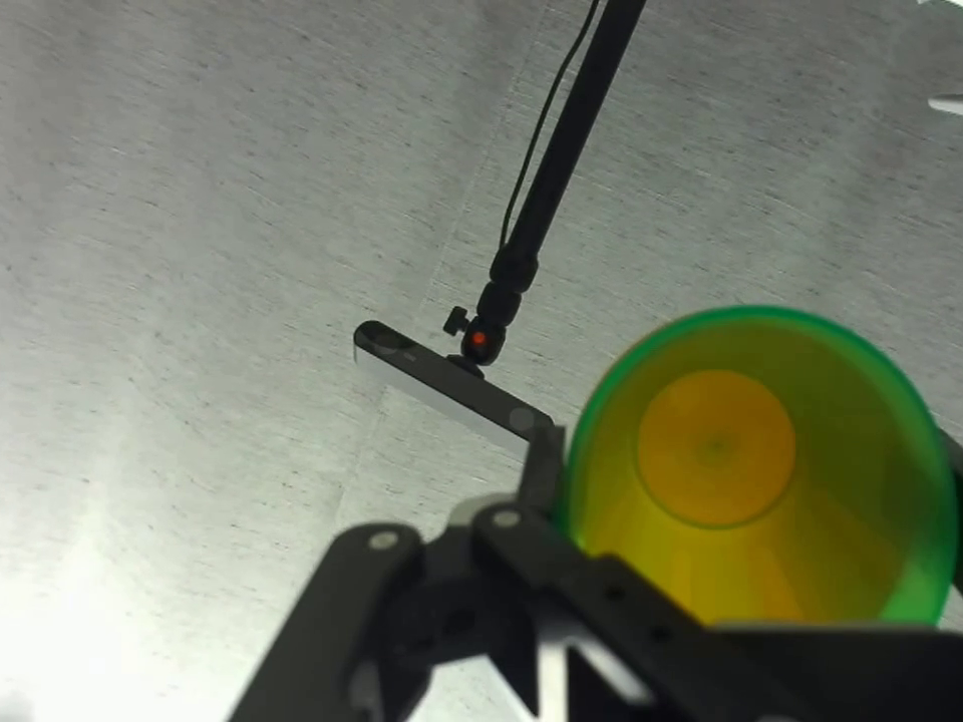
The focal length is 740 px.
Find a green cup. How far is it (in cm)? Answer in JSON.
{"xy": [746, 571], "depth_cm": 16.9}
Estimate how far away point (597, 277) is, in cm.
102.2
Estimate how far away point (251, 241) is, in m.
1.106
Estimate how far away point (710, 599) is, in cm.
16.5
